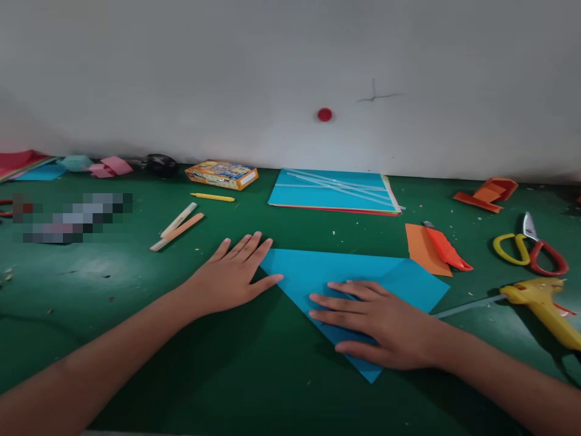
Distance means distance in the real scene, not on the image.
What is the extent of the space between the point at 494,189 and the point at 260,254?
0.570 metres

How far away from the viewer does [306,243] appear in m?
0.366

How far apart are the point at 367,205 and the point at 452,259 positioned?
217 millimetres

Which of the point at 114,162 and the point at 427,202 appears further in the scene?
the point at 114,162

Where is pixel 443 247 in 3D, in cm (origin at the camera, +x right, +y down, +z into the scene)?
(28.0, 7.1, 32.1)

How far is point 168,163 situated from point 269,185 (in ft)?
0.855

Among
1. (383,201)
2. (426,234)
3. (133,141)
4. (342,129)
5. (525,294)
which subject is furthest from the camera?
(133,141)

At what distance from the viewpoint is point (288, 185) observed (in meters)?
0.509

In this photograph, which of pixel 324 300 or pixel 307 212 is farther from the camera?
pixel 307 212

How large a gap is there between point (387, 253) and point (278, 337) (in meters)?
0.244

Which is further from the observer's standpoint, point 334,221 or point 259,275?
point 334,221

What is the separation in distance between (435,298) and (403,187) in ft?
1.256

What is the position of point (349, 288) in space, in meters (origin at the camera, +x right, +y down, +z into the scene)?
(0.084, 0.133, 0.264)

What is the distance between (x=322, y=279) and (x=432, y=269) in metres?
0.193

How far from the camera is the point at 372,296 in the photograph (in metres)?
0.246

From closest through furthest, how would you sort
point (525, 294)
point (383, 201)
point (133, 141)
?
1. point (525, 294)
2. point (383, 201)
3. point (133, 141)

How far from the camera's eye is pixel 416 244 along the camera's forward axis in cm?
35.1

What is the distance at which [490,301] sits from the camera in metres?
0.257

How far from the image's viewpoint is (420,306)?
0.844ft

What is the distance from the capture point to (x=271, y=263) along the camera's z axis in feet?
1.093

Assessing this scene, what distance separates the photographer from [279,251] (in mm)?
350

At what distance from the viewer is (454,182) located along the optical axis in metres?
0.529

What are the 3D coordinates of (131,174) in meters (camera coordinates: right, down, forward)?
(-0.430, -0.157, 0.592)
